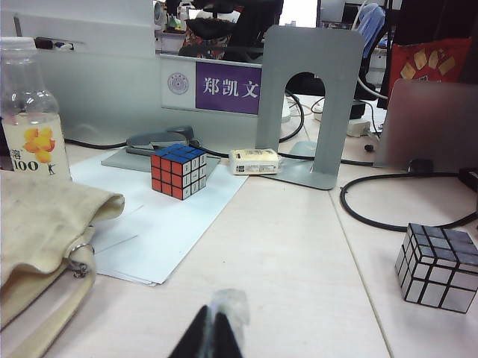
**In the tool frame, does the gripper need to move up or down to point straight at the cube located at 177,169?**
down

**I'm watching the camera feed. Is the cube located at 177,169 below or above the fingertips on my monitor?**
above

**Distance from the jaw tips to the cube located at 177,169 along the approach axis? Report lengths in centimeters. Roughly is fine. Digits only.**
34

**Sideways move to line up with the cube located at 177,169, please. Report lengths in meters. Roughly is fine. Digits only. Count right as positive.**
-0.09

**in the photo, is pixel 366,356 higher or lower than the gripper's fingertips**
lower

